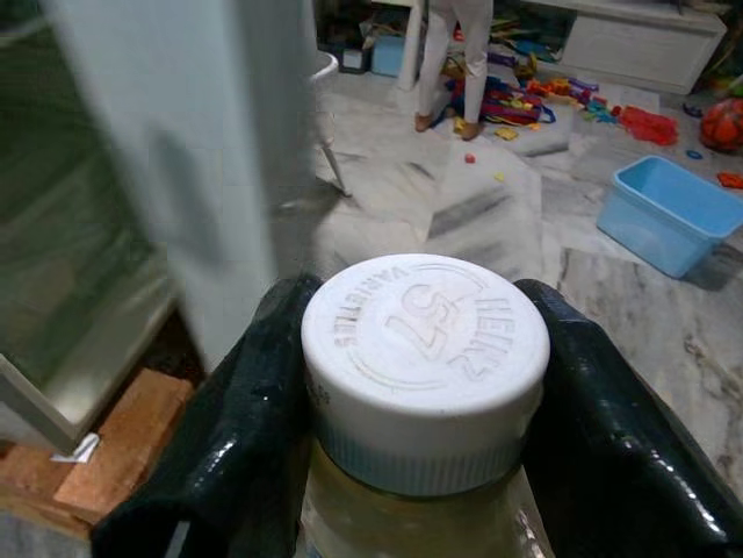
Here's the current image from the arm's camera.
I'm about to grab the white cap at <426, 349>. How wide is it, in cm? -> Approx. 3.2 cm.
